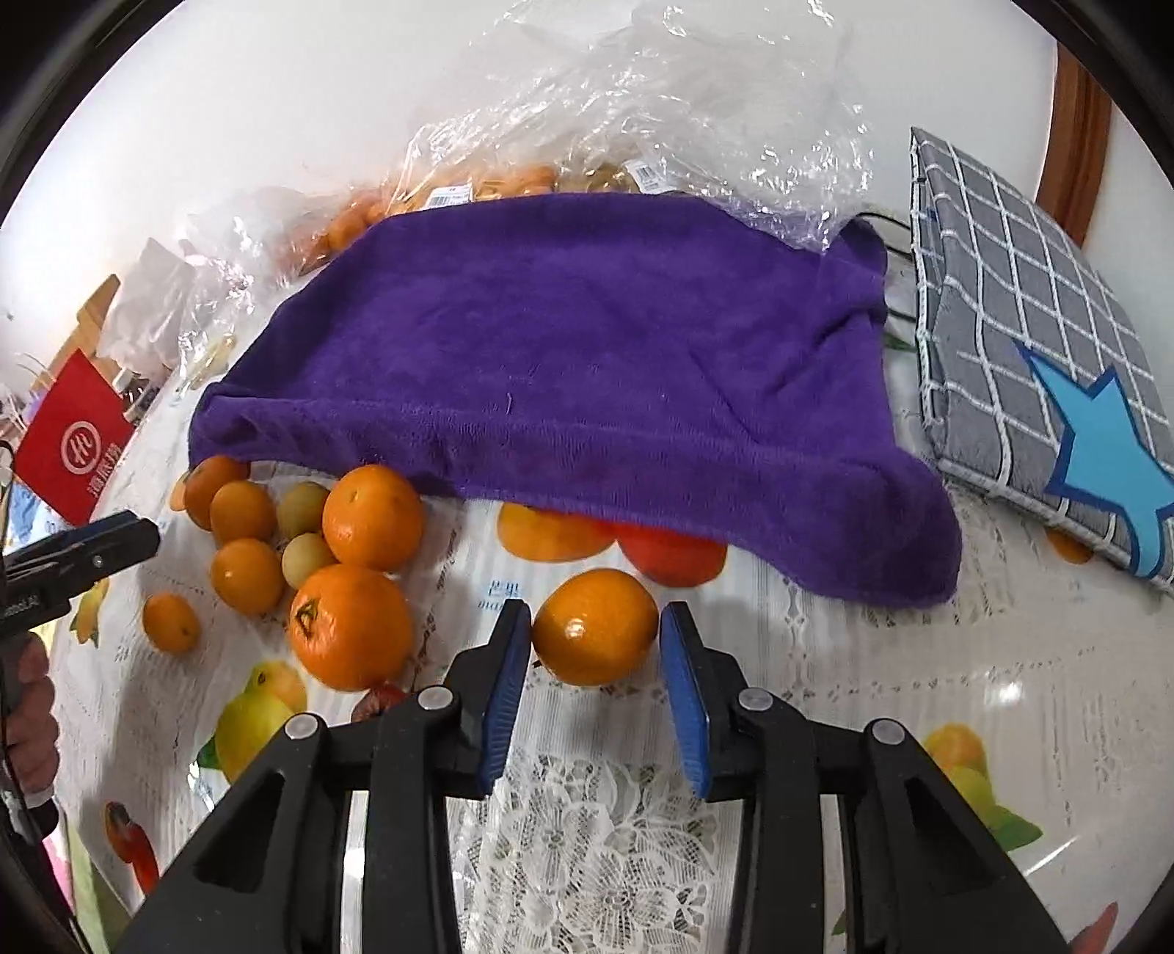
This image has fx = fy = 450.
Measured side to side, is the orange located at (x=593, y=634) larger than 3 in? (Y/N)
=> N
